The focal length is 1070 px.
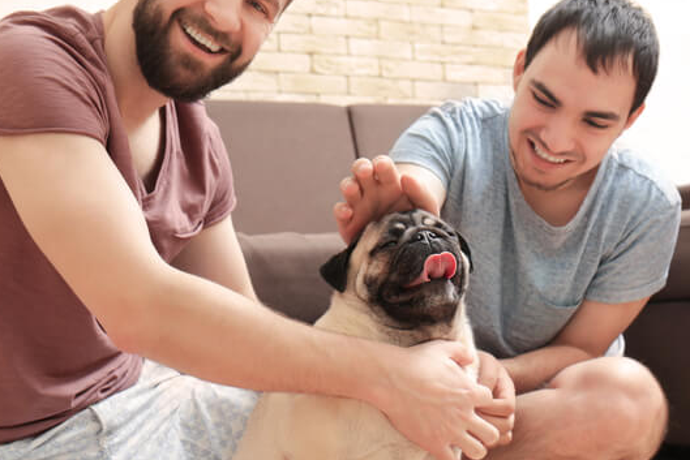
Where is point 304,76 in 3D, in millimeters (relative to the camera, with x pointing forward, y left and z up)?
(4091, 154, 590)

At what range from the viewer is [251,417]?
158 cm

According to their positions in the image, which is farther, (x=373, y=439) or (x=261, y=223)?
(x=261, y=223)

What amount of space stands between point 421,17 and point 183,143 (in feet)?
9.05

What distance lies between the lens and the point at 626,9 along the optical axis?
1.83m

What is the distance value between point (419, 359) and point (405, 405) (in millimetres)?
66

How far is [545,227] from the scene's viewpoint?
188 centimetres

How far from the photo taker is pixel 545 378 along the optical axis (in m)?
1.87

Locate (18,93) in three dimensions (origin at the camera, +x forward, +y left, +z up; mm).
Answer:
(1322, 401, 168)

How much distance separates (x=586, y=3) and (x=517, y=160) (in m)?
0.30

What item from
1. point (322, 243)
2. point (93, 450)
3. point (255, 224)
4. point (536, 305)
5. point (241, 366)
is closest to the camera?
point (241, 366)

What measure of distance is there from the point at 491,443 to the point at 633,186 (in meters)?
0.68

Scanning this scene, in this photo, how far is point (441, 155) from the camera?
1.91m

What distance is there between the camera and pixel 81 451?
5.02ft

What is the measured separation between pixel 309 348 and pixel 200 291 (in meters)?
0.16

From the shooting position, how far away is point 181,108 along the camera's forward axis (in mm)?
1755

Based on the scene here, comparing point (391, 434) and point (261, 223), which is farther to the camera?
point (261, 223)

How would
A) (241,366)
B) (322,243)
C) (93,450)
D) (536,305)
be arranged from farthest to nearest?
(322,243) > (536,305) > (93,450) > (241,366)

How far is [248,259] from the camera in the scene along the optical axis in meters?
2.45

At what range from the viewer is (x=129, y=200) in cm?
132

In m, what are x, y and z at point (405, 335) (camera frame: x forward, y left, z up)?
(1.51, -0.09, -0.15)

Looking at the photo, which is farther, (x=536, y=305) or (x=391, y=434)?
(x=536, y=305)

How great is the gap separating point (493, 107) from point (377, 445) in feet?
2.82
